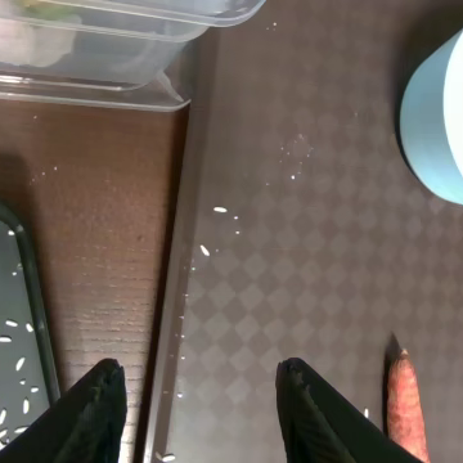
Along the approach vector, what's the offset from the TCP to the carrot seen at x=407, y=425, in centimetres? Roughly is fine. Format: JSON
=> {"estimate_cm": 10}
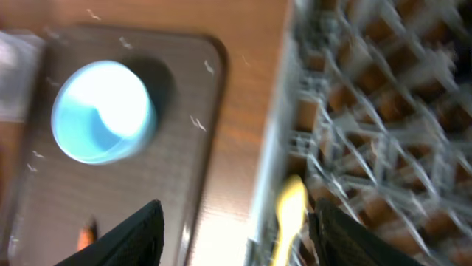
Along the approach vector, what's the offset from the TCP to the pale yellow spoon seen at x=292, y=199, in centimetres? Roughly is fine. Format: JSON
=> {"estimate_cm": 11}
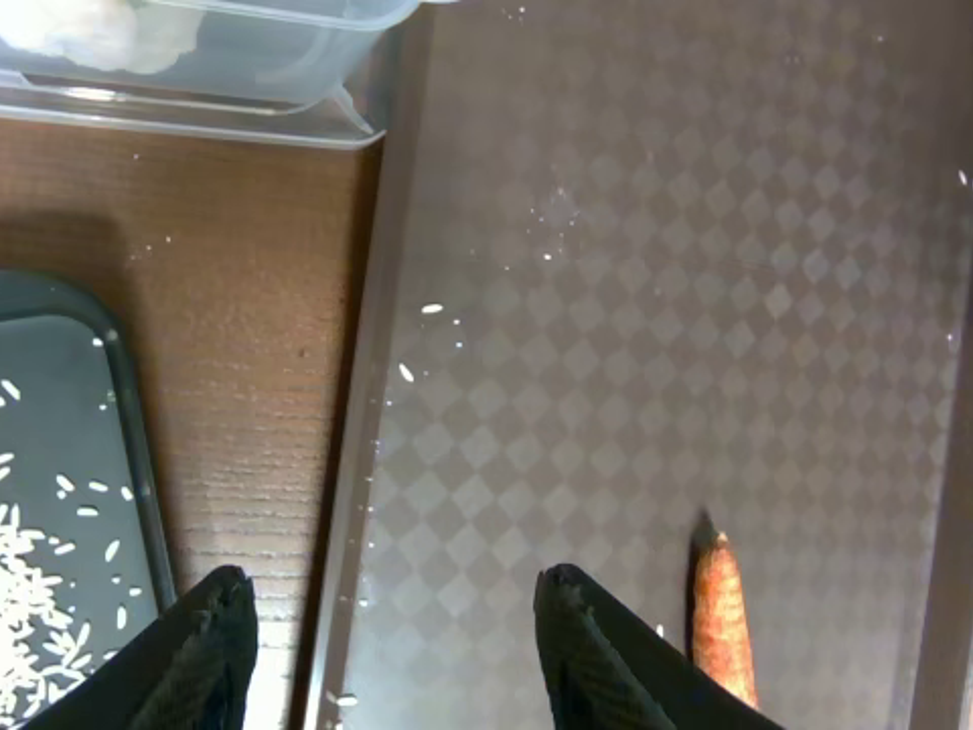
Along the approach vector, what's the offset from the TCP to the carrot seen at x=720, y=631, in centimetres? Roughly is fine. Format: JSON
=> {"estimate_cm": 11}
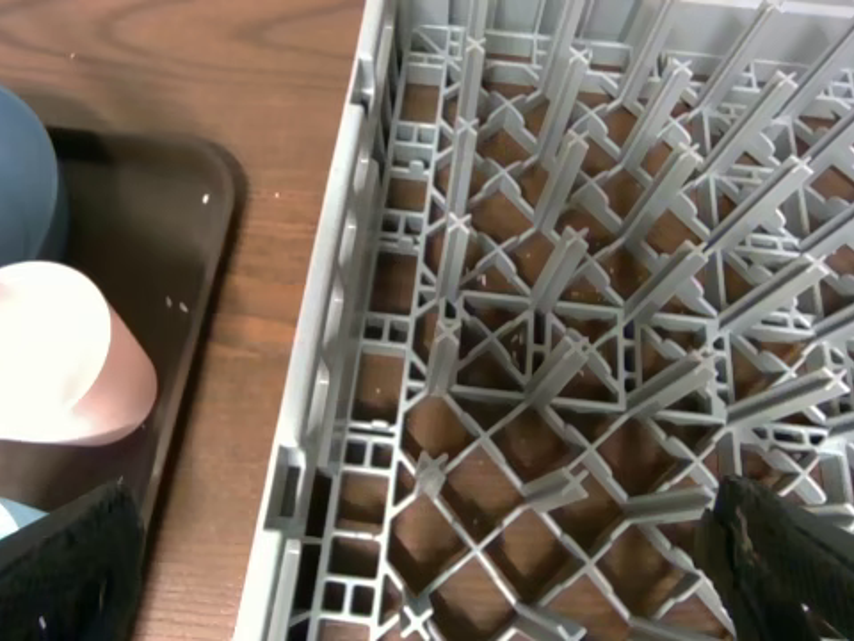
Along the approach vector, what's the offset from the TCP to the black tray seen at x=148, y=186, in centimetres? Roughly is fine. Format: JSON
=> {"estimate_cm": 29}
